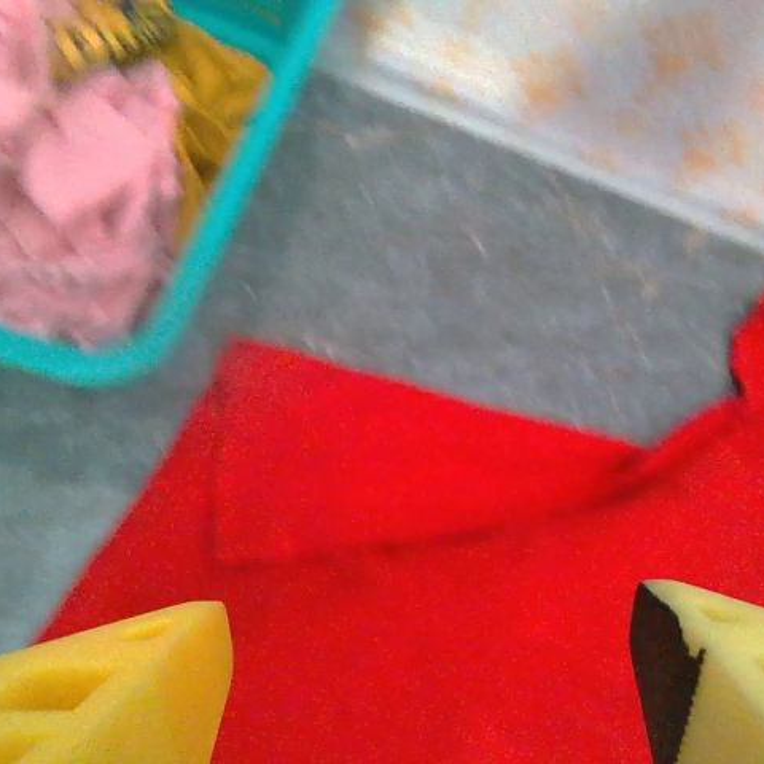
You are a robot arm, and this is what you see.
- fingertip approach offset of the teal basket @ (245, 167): 22.2 centimeters.
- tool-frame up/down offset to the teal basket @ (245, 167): Up: 3.7 centimeters.
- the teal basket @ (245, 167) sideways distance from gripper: Left: 8.2 centimeters.
